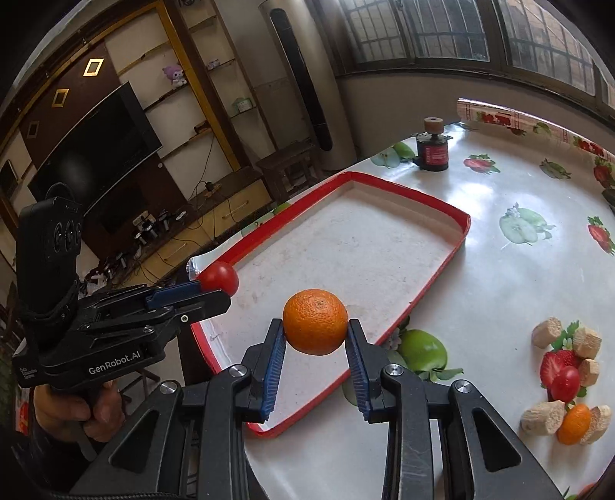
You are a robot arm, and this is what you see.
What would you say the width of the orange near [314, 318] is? around 3.2 cm
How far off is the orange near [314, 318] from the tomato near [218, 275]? around 9.8 cm
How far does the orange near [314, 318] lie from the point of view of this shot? around 11.1 cm
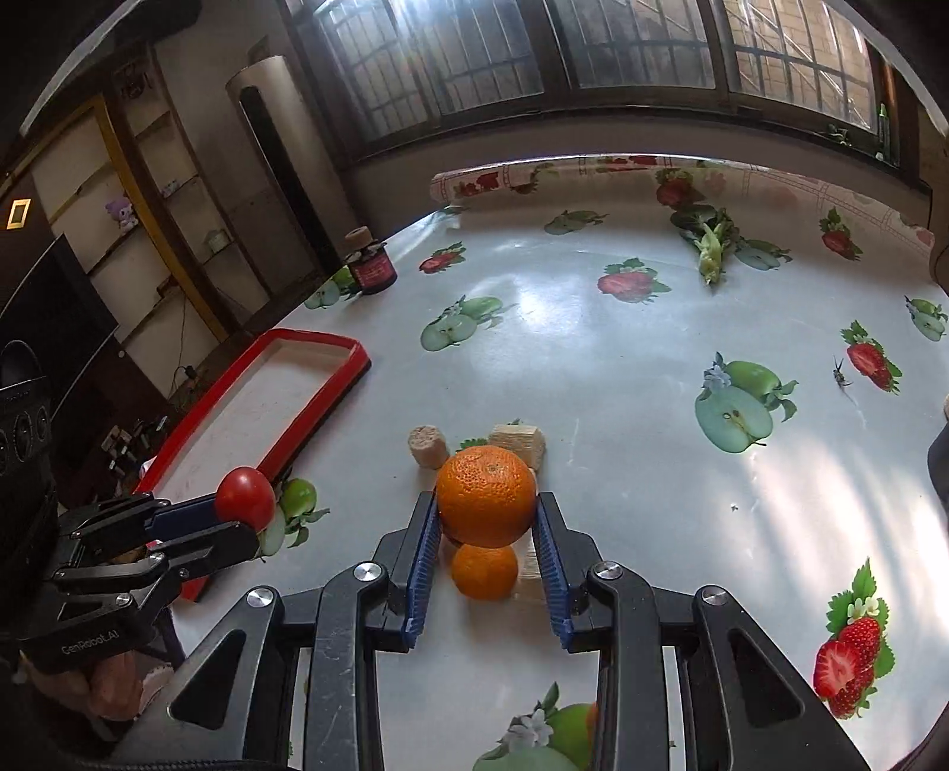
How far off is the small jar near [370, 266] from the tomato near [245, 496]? around 39.3 cm
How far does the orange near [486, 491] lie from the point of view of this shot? around 11.2 cm
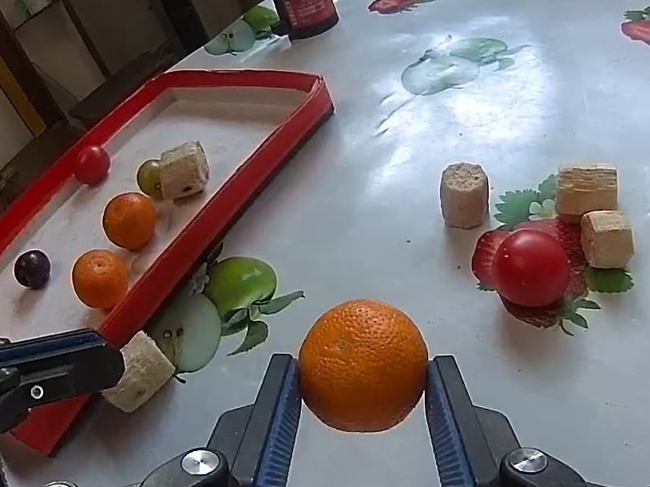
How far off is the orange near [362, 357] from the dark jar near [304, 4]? around 42.8 cm
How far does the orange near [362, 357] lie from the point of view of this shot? around 11.3 cm
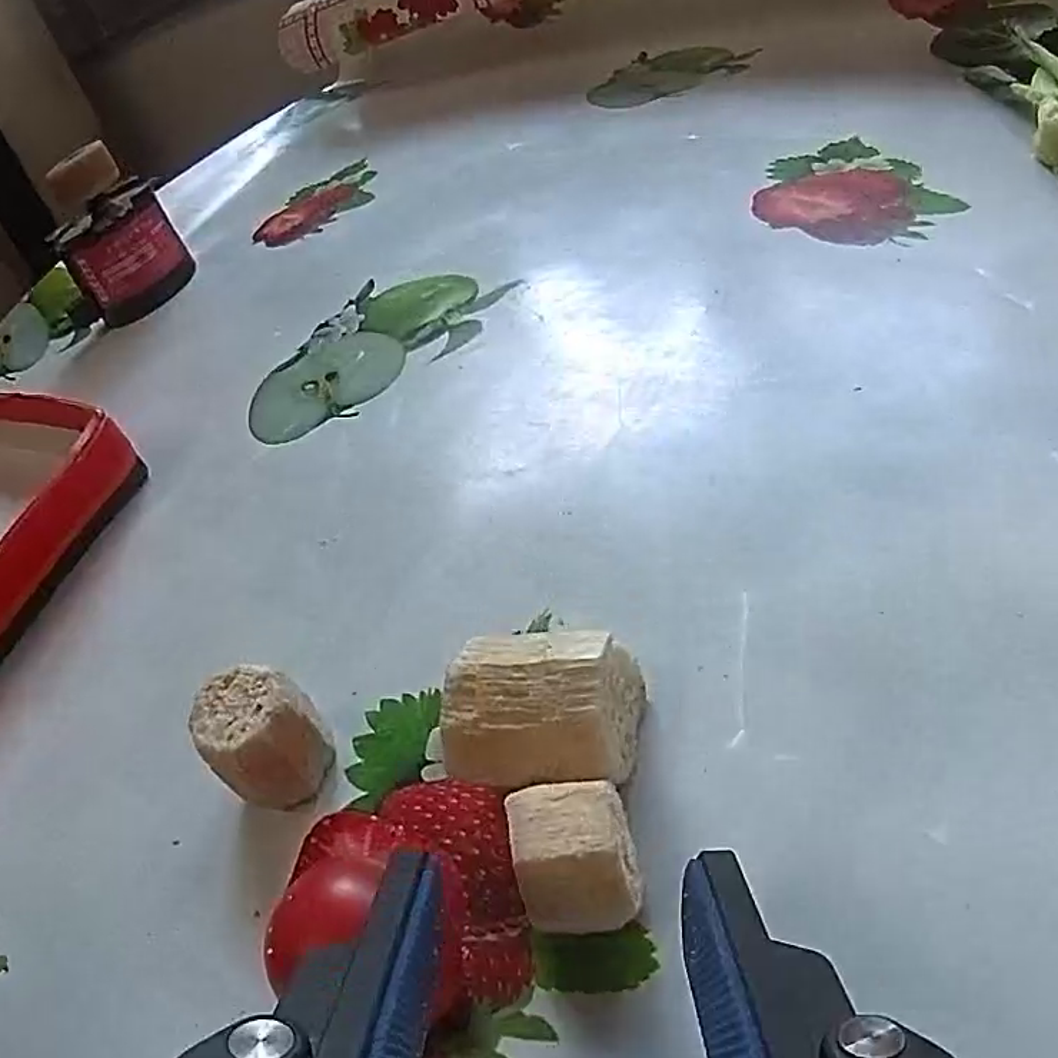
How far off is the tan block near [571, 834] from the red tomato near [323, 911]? around 4.1 cm
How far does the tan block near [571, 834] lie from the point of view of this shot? around 13.3 cm
